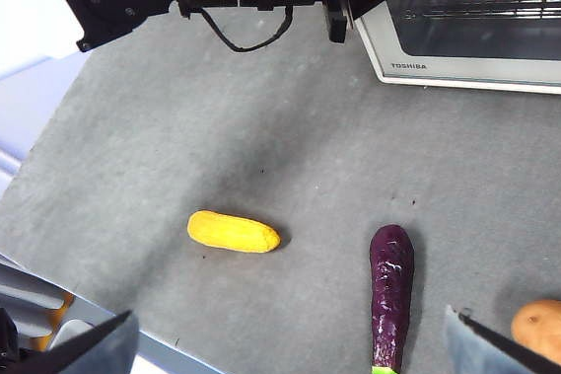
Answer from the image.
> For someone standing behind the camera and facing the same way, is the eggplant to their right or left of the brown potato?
left
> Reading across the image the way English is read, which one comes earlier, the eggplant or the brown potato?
the eggplant
